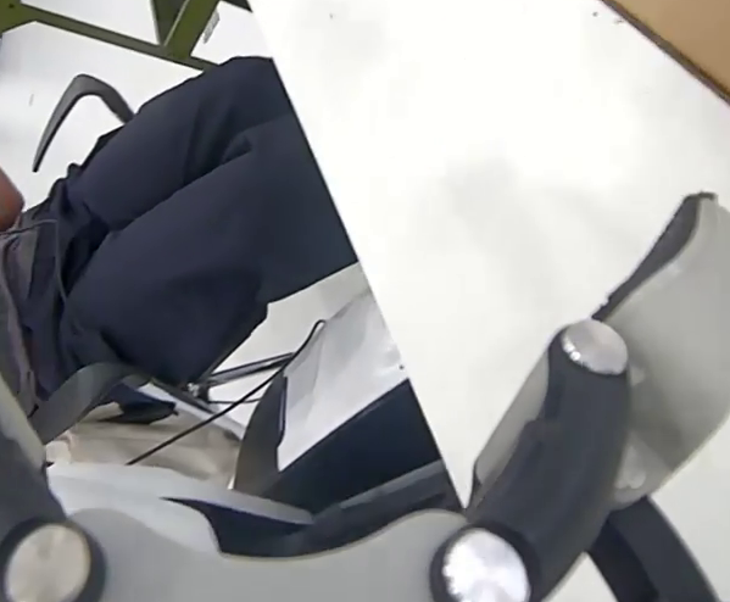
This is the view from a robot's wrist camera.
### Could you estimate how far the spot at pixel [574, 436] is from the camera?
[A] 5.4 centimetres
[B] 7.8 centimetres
[B] 7.8 centimetres

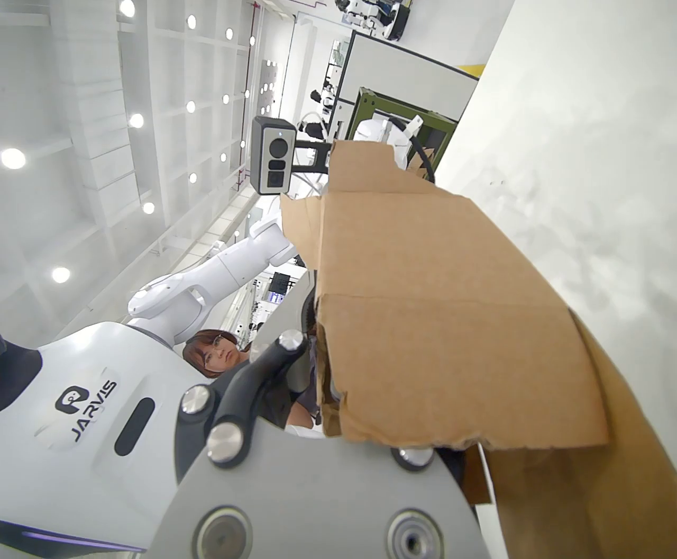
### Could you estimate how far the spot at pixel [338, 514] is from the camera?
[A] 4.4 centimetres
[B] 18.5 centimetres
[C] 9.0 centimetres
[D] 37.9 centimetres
[A] 4.4 centimetres

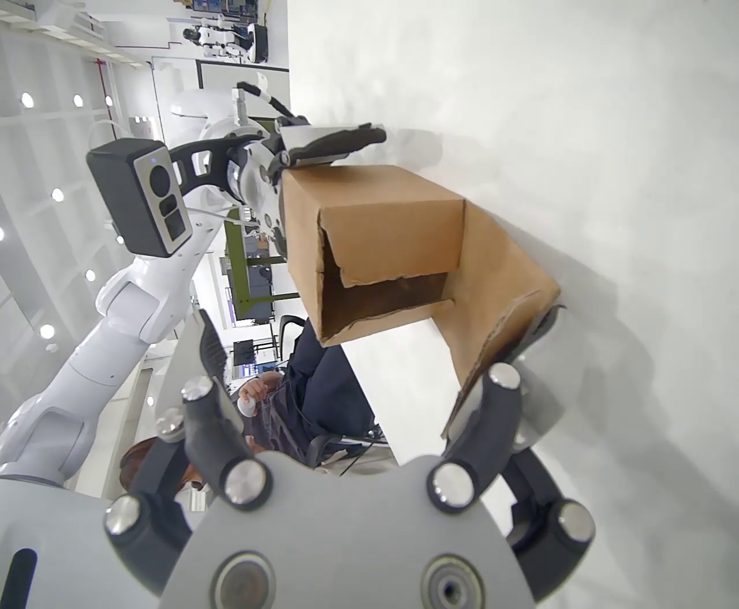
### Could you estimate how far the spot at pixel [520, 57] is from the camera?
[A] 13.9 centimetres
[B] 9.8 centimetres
[B] 9.8 centimetres

